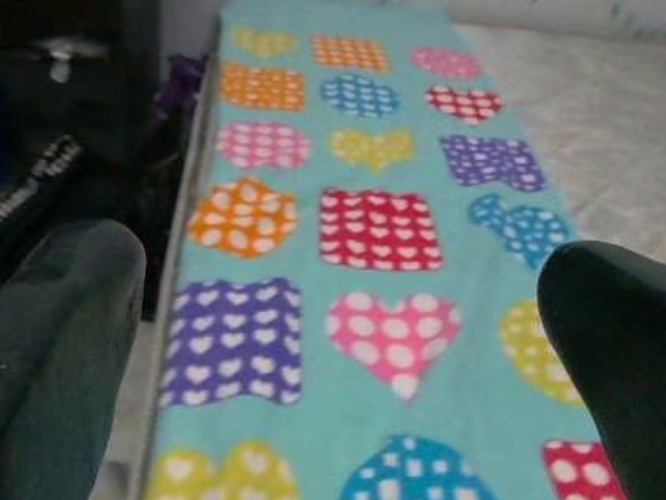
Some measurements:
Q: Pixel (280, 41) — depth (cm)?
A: 112.3 centimetres.
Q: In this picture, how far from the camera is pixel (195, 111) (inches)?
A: 41.0 inches.
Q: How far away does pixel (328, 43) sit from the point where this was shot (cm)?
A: 115.4 centimetres.
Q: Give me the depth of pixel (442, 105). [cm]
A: 102.6 centimetres.
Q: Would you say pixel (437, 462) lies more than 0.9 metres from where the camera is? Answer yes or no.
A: No.
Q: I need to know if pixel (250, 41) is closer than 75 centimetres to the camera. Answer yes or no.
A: No.
